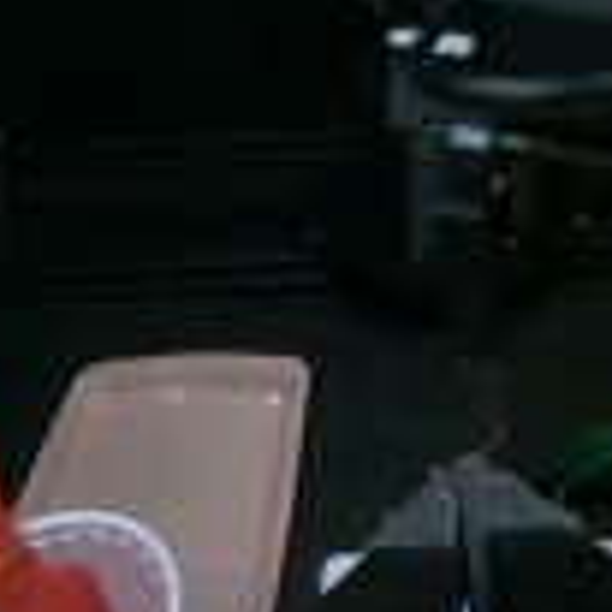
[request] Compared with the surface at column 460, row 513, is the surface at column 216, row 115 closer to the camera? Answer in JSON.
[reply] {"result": false}
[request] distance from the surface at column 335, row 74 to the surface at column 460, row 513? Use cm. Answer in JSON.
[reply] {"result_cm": 69.5}
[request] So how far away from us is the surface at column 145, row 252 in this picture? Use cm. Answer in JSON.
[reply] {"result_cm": 71.0}
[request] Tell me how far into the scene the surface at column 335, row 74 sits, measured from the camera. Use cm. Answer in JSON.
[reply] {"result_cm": 79.6}
